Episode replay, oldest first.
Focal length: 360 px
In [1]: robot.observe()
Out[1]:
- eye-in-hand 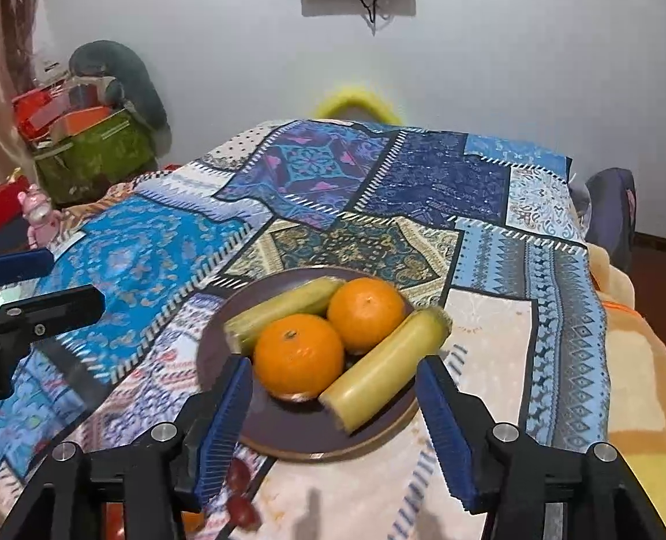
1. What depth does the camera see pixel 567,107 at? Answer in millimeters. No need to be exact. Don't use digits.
One thousand forty-five millimetres.
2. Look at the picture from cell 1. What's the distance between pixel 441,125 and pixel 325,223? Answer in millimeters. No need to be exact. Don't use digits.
One thousand twenty-two millimetres.
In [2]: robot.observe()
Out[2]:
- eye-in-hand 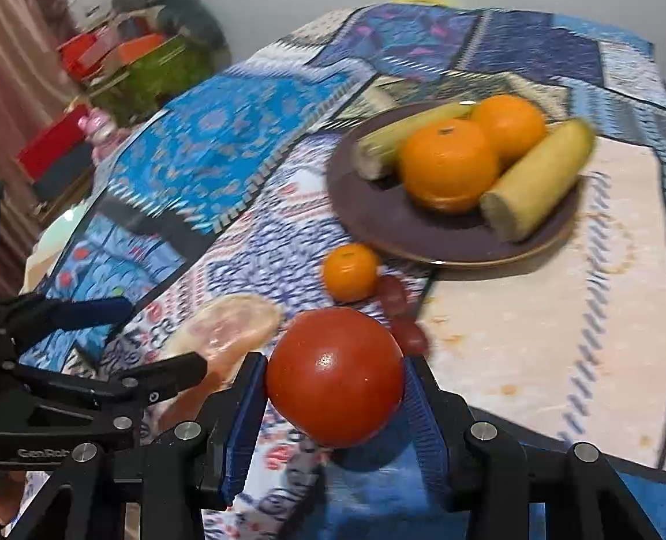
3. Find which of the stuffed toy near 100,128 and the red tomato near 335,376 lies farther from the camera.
The stuffed toy.
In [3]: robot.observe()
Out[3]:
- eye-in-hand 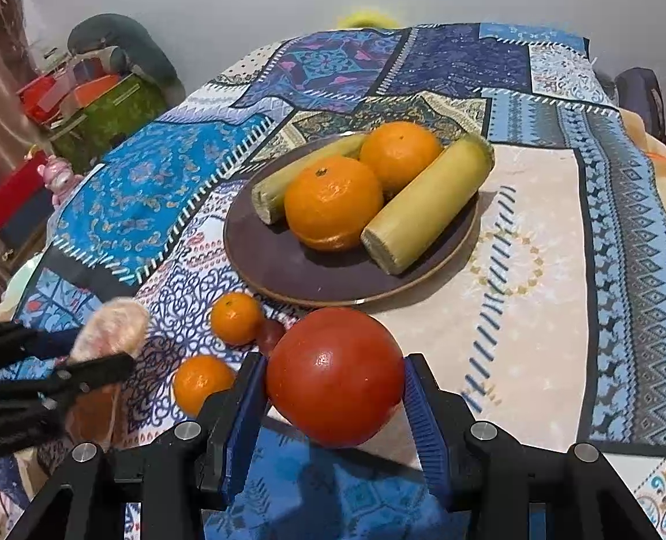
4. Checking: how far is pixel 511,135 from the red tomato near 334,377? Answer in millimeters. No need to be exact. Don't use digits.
Three hundred twenty-six millimetres.
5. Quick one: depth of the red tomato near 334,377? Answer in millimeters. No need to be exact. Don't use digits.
One hundred four millimetres.
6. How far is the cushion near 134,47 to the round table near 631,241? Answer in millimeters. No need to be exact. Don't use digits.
One thousand seven hundred forty millimetres.
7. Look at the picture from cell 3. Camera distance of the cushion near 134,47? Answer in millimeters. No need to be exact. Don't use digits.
One thousand one hundred sixty millimetres.
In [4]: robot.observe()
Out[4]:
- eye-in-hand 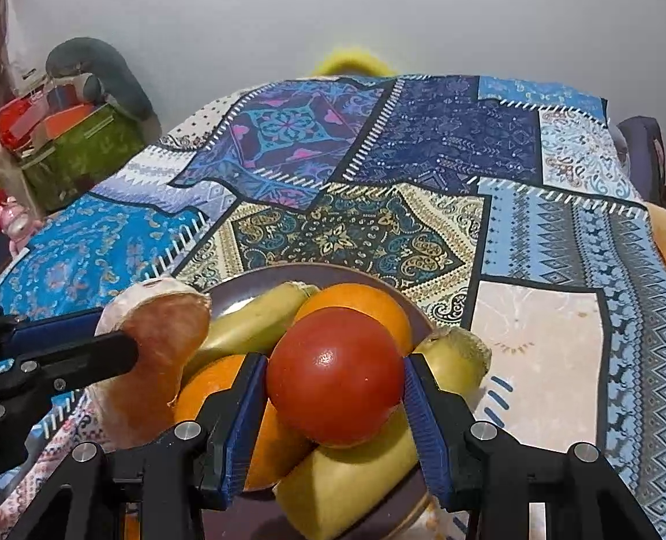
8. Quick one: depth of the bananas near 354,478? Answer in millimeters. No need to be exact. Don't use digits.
One hundred twenty-five millimetres.
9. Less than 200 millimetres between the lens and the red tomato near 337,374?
Yep.
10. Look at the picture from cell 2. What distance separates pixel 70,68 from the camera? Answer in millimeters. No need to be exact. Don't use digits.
One thousand ninety-five millimetres.
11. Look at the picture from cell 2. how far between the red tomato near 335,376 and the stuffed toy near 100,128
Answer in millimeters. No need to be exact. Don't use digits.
Nine hundred ninety-seven millimetres.
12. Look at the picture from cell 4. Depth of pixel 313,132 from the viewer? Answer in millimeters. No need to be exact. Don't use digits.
Four hundred twenty-eight millimetres.
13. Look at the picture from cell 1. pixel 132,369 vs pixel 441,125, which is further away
Pixel 441,125.
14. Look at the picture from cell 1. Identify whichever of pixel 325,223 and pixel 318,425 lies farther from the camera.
Pixel 325,223.
